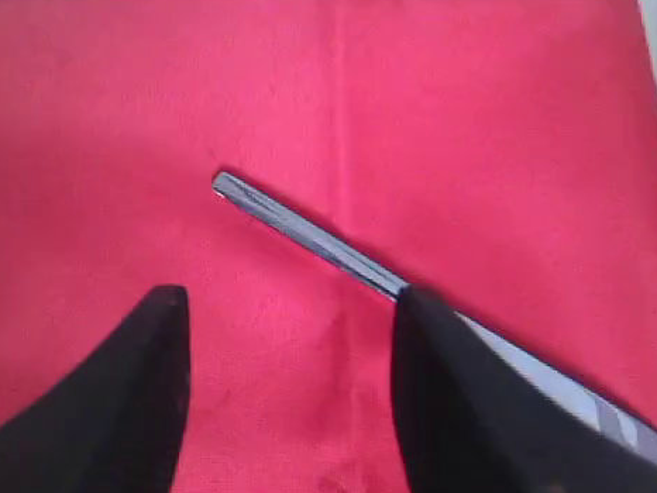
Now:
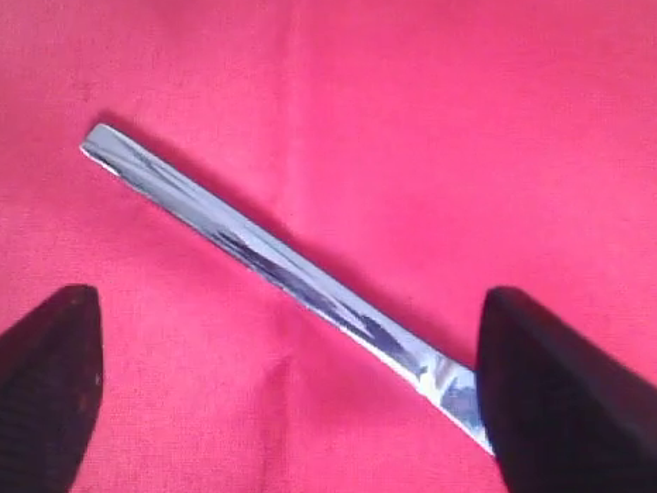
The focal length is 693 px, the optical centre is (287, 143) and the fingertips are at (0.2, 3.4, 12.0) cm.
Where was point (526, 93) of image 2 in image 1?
[492, 139]
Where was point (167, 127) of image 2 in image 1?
[262, 172]
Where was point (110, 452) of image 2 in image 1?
[241, 368]
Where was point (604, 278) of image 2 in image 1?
[547, 254]
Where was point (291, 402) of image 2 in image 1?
[349, 337]
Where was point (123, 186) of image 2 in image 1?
[239, 211]
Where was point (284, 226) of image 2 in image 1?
[340, 229]
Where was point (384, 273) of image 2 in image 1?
[406, 257]
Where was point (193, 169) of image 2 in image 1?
[281, 197]
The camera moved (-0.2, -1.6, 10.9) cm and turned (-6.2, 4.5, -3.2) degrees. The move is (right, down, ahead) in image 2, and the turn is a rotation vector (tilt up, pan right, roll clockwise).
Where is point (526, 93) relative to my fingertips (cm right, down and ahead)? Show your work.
In image 1: (492, 139)
Lens distortion: small
Without the rotation = (492, 139) rotated by (6.2, -4.5, 3.2) degrees = (437, 74)
Parallax in x = 437 - 526 = -89 px
Pixels from centre = 437 - 287 = 150 px
Depth = (focal length × move right - pixels from centre × move ahead) / parallax = (693 × (-0.2) - 150 × 10.9) / (-89) = (-138.6 - 1635) / (-89) = -1773.6 / (-89) = 19.9 cm
Right of the camera = (x - centre x) × depth / focal length = (526 - 287) × 19.9 / 693 = 6.9 cm
Down from the camera = (y - centre y) × depth / focal length = (93 - 143) × 19.9 / 693 = -1.4 cm
Offset = (right, down, depth) - fingertips = (6.9, -1.4, 19.9) - (0.2, 3.4, 12.0) = (6.7, -4.8, 7.9) cm
Between the fingers? no
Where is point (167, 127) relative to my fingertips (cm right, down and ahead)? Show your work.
In image 1: (262, 172)
Lens distortion: small
Without the rotation = (262, 172) rotated by (6.2, -4.5, 3.2) degrees = (208, 94)
Parallax in x = 208 - 167 = 41 px
Pixels from centre = 208 - 287 = -79 px
Depth = (focal length × move right - pixels from centre × move ahead) / parallax = (693 × (-0.2) - (-79) × 10.9) / 41 = (-138.6 - (-861.1)) / 41 = 722.5 / 41 = 17.6 cm
Right of the camera = (x - centre x) × depth / focal length = (167 - 287) × 17.6 / 693 = -3.0 cm
Down from the camera = (y - centre y) × depth / focal length = (127 - 143) × 17.6 / 693 = -0.4 cm
Offset = (right, down, depth) - fingertips = (-3.0, -0.4, 17.6) - (0.2, 3.4, 12.0) = (-3.2, -3.8, 5.6) cm
Between the fingers? no
